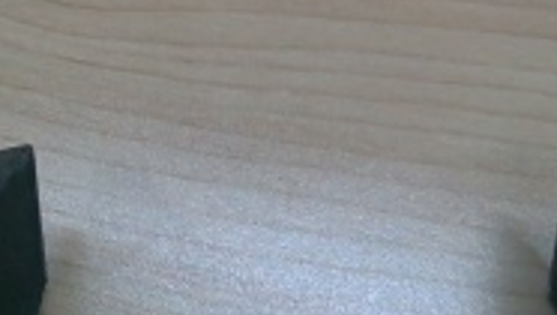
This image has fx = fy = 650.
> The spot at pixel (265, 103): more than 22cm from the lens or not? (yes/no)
no
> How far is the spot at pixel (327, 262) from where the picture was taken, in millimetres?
107mm
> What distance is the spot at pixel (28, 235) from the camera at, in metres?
0.084m
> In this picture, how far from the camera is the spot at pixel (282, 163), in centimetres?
11.5cm
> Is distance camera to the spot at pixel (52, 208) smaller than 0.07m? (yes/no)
no
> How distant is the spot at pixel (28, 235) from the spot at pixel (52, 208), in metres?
0.026m
